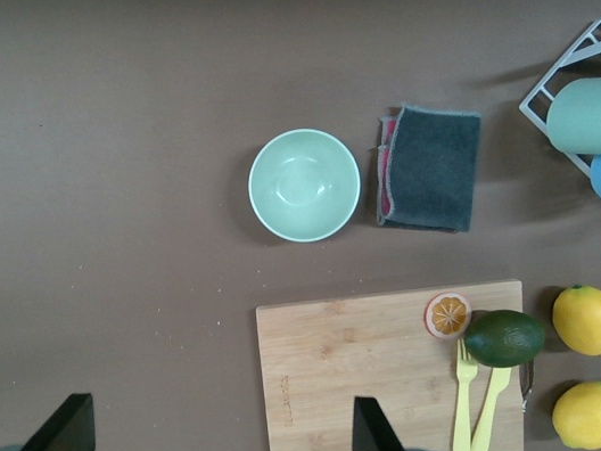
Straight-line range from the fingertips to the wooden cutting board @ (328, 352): 391 mm.
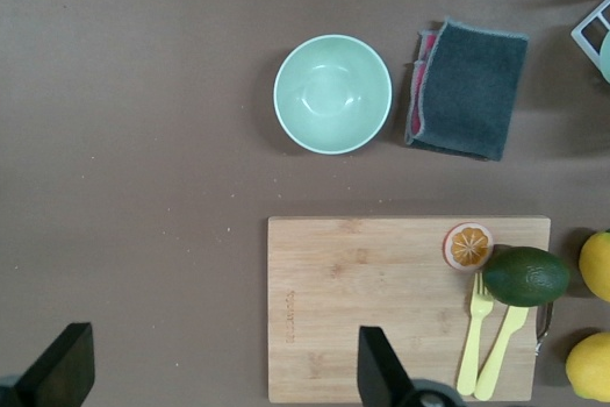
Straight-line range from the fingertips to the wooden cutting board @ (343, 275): 385 mm.
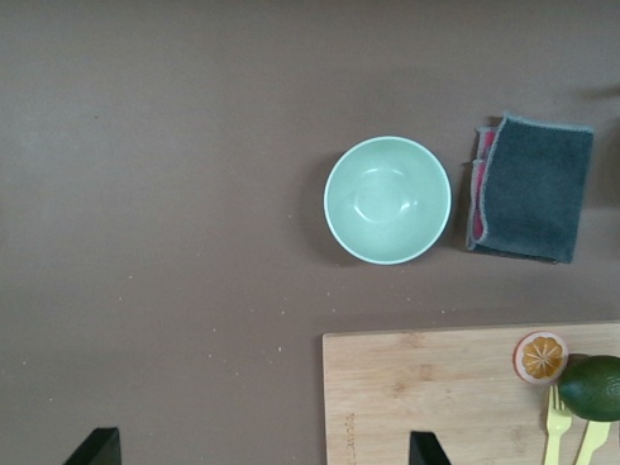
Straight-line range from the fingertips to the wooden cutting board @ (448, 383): 406 mm.
